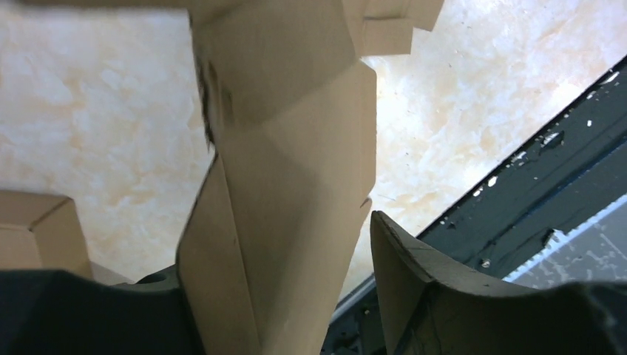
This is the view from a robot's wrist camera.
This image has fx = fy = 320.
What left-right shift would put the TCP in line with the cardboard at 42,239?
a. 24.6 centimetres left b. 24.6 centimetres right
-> a
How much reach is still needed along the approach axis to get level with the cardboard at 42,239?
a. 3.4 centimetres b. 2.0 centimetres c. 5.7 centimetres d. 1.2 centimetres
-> c
